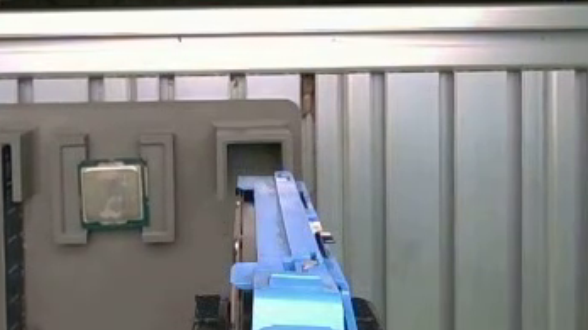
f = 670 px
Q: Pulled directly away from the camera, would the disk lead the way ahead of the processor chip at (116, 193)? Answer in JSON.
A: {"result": "no"}
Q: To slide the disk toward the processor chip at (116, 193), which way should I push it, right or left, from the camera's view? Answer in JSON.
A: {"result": "left"}
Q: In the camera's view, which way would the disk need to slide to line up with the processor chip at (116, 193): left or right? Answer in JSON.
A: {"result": "left"}
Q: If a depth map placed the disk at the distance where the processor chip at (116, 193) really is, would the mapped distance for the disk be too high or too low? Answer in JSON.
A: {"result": "too high"}
